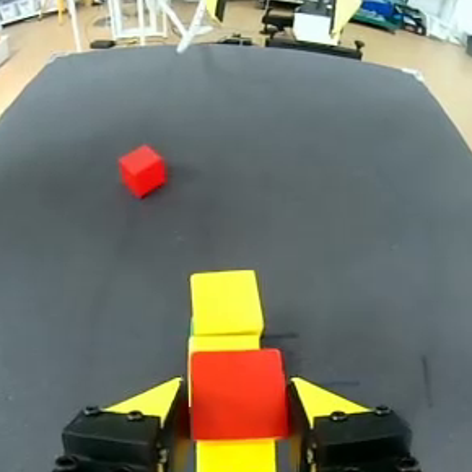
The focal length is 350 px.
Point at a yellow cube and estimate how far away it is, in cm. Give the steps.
Location: (227, 298)
Edges: (192, 303), (259, 303)
Apparent span = 259 - 192 = 67 px
True span ~ 2.9 cm
Distance from the camera = focal length * true span / apparent span = 350 * 2.9 / 67 = 15.1 cm
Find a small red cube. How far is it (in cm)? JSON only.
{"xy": [144, 171], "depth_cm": 28.3}
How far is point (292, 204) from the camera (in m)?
0.308
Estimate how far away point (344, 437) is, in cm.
7.7
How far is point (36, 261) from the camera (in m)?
0.253
